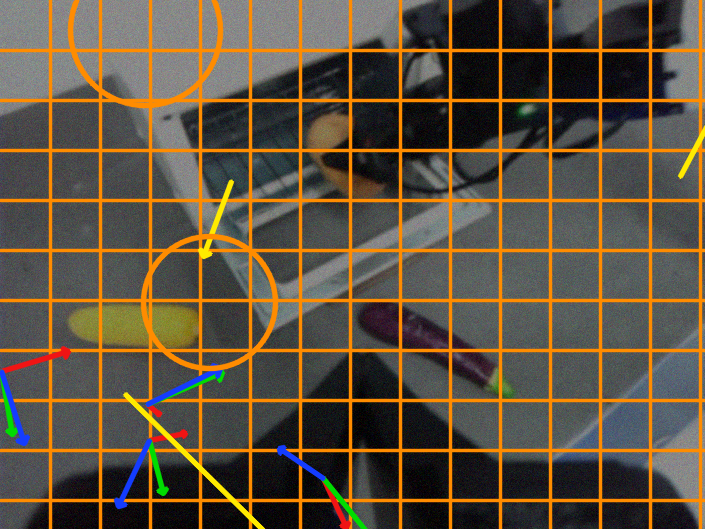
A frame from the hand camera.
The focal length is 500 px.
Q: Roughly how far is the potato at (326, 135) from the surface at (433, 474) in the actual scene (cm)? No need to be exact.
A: 47
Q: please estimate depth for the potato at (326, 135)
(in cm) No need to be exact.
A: 49
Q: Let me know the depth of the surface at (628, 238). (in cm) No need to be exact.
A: 61
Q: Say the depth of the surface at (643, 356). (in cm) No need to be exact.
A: 53
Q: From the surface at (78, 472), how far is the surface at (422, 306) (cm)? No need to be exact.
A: 37
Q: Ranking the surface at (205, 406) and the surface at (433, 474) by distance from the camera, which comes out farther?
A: surface at (205, 406)
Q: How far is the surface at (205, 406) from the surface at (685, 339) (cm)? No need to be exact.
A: 51
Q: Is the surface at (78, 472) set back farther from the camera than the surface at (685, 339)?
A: No.
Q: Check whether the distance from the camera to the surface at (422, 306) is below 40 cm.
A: No.
